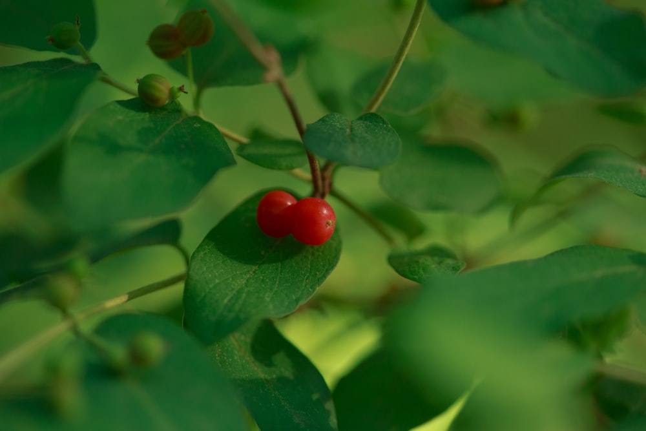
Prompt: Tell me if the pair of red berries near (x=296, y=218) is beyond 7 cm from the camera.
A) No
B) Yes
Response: B) Yes

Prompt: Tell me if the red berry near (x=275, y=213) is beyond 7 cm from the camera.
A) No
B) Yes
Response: B) Yes

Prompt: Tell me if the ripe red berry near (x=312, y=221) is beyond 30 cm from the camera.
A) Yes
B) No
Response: B) No

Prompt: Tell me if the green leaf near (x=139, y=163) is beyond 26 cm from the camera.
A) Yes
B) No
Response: B) No

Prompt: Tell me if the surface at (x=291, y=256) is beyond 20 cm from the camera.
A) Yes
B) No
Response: B) No

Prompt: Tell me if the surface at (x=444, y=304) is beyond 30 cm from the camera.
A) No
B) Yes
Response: A) No

